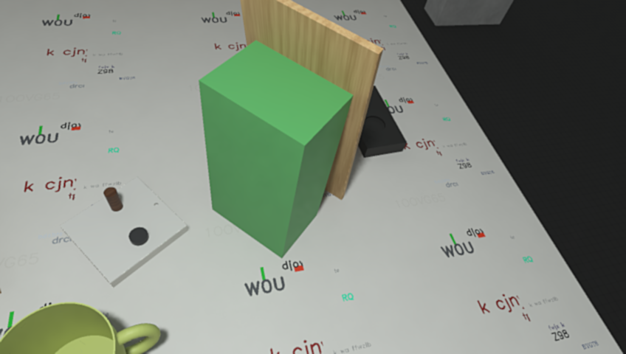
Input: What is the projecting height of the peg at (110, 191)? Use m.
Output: 0.029
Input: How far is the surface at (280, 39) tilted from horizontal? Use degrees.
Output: 79
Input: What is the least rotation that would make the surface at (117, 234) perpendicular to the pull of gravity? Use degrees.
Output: 0
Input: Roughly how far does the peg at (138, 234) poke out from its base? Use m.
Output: 0.006
